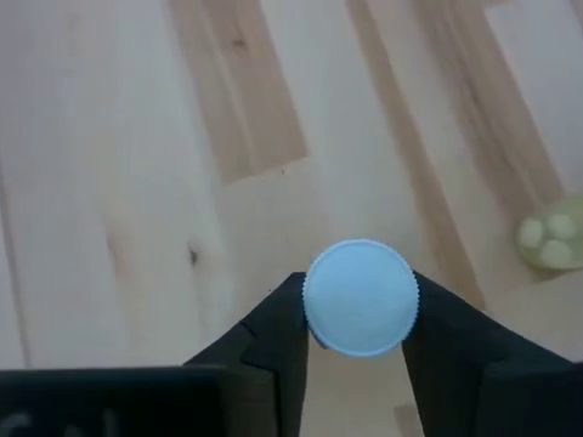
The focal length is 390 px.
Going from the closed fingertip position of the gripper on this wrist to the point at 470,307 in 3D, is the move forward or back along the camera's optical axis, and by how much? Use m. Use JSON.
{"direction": "back", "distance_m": 0.030}

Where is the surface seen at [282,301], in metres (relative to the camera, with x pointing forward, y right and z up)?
(0.084, -0.002, -0.018)

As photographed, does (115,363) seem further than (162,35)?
No

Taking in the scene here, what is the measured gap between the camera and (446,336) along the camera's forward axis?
0.069m

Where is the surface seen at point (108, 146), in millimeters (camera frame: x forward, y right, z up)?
(174, -78, 31)

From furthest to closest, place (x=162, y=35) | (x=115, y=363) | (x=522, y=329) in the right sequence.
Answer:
(x=162, y=35) → (x=115, y=363) → (x=522, y=329)

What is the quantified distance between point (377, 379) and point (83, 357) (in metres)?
0.115

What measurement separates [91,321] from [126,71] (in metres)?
0.109

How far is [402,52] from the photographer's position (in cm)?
16.1

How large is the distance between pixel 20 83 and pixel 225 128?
0.101m

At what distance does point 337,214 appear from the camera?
0.504ft

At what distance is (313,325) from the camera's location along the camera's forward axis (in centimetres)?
8.8

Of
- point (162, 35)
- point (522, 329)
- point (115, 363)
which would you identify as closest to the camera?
point (522, 329)

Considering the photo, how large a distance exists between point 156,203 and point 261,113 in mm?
58

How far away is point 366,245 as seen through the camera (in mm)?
91

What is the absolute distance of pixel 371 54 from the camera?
0.163 m

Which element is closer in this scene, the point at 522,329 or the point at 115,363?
the point at 522,329

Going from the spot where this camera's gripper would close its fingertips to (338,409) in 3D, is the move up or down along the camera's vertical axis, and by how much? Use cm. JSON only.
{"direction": "down", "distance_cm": 4.9}

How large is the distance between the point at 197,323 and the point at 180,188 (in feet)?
0.180

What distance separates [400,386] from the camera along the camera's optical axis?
0.457 feet

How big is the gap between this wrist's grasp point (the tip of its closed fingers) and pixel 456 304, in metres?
0.033

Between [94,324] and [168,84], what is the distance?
0.105m

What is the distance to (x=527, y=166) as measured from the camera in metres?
0.146

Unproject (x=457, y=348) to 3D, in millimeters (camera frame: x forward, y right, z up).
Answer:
(64, 28, -22)

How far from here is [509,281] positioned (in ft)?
0.459

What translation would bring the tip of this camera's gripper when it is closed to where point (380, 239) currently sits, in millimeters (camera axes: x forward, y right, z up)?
(41, 18, 12)

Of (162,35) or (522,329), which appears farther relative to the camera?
(162,35)
